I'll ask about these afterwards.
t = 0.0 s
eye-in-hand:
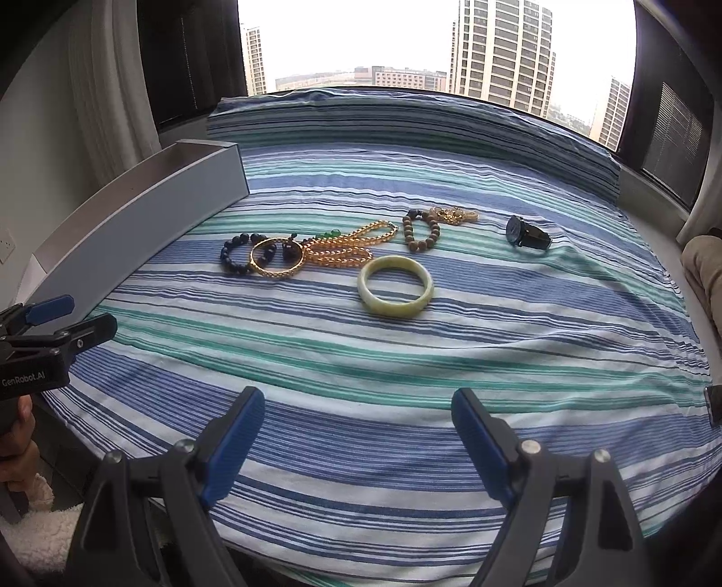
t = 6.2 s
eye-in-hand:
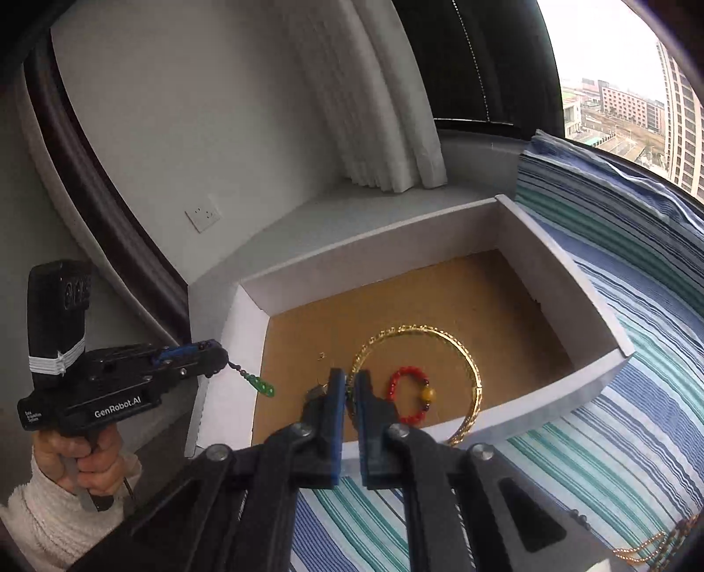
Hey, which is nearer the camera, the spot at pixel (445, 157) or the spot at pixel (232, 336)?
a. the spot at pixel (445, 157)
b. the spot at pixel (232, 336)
b
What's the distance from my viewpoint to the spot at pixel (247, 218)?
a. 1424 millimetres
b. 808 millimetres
b
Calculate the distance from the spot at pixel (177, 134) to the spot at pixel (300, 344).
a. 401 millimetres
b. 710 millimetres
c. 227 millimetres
b
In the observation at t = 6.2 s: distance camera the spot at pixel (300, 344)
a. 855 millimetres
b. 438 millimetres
b
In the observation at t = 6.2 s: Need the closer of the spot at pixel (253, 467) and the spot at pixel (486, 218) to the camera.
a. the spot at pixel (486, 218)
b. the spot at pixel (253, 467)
b
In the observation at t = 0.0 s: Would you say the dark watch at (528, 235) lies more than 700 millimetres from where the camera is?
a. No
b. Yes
a
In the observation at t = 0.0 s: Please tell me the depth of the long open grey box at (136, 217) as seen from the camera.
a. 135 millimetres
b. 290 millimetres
b
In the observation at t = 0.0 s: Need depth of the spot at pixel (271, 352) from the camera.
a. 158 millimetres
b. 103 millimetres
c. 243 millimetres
c
